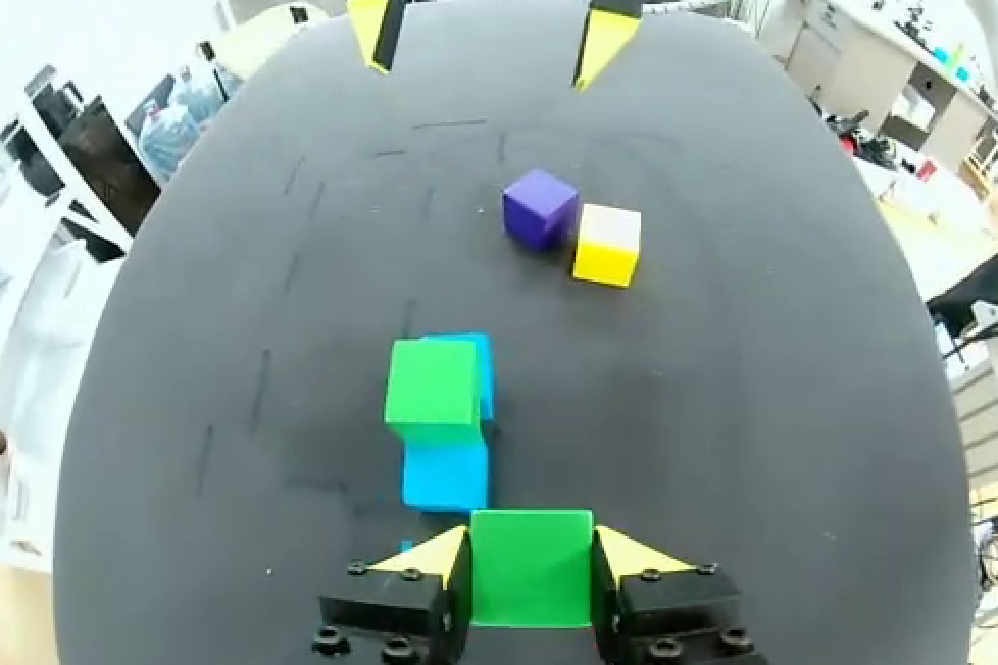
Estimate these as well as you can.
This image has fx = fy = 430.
Could you tell me the width of the yellow cube at pixel <607, 249>? Answer: Approximately 0.030 m.
How far is it from the green cube at pixel <531, 553> over to the light-blue cube at pixel <443, 478>? Answer: Approximately 0.068 m.
Distance of the purple cube at pixel <539, 207> from the lens? Answer: Approximately 0.213 m.
In three-dimensional space, how far apart are the yellow cube at pixel <607, 249> and the purple cube at pixel <539, 207>? Answer: Approximately 0.043 m.
Estimate how far from the lens the yellow cube at pixel <607, 249> is. Answer: Approximately 0.205 m.
